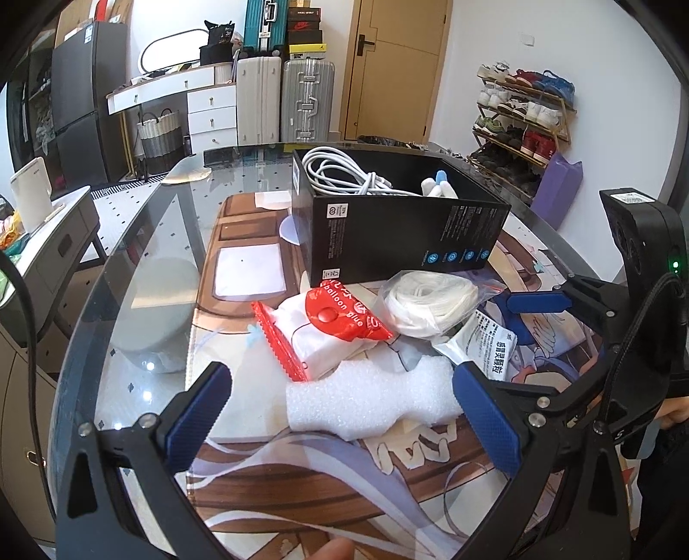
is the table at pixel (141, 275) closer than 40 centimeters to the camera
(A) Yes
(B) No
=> A
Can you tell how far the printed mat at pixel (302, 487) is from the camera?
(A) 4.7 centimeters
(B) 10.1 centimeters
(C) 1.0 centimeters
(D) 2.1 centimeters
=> B
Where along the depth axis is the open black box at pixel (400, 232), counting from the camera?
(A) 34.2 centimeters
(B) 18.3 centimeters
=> B
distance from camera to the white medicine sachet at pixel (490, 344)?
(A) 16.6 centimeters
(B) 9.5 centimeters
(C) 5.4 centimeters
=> A
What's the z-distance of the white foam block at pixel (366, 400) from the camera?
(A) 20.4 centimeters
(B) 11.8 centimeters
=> B
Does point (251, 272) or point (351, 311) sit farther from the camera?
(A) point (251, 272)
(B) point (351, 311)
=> A
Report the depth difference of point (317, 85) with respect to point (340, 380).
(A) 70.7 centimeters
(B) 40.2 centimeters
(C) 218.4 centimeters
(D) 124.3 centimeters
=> D
